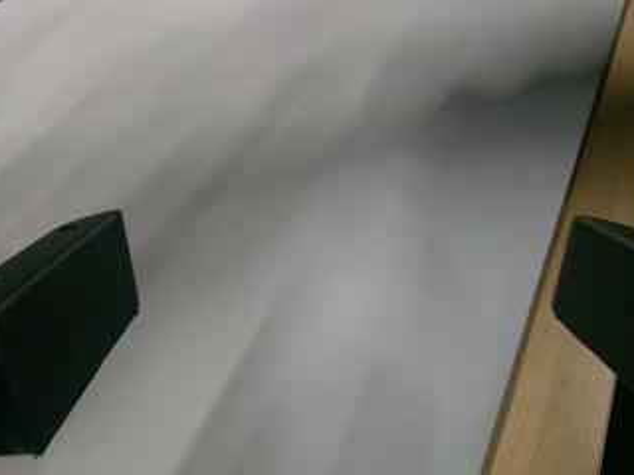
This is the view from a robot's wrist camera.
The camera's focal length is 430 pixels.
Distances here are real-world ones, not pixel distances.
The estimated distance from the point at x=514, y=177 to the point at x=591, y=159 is 0.044 meters.
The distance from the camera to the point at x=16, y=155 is 0.193 meters.
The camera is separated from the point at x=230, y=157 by 0.185 meters.
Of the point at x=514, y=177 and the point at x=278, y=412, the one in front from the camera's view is the point at x=278, y=412.
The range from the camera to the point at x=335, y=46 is 0.226 meters.
